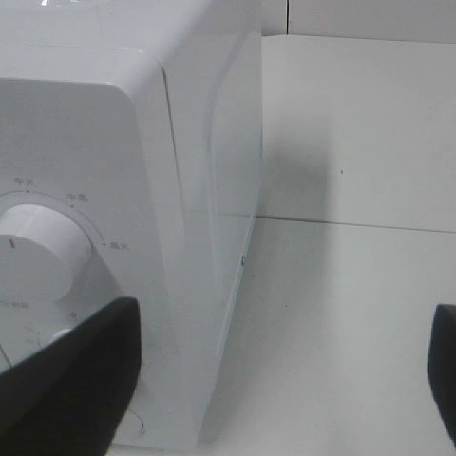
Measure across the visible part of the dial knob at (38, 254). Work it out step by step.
True span ≈ 3.8 cm
Edges: (38, 205), (38, 298)
Span in pixels = 298 - 205 = 93 px
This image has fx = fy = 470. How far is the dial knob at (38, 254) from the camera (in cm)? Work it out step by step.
Depth = focal length · true span / span in pixels = 470 · 3.8 / 93 = 19.2 cm
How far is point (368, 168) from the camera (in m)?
0.59
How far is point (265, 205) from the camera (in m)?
0.52
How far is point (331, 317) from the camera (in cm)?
40.1
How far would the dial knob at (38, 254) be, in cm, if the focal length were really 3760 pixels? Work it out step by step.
Depth = focal length · true span / span in pixels = 3760 · 3.8 / 93 = 153.6 cm
